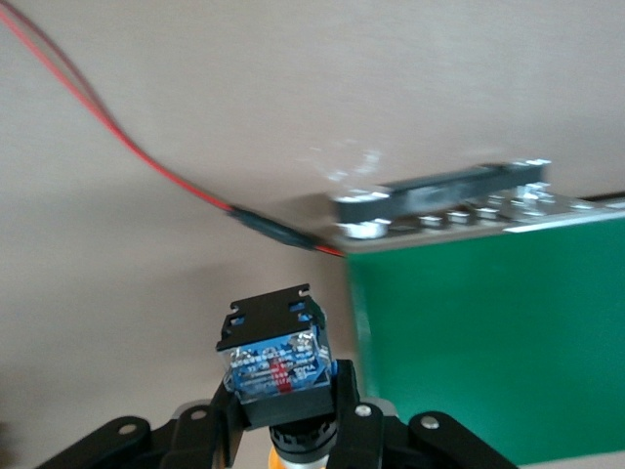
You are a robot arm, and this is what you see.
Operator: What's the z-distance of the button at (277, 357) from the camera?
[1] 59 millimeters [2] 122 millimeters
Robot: 2
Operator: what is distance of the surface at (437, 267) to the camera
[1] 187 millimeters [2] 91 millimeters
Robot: 1
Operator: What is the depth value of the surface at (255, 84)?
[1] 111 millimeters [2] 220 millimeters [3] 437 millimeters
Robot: 2
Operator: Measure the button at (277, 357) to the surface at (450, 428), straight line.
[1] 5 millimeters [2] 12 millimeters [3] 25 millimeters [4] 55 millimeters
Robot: 4
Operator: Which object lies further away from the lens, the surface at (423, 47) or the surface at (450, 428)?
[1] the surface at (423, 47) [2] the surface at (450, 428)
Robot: 1
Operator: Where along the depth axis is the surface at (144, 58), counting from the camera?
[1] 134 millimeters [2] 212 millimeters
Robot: 2
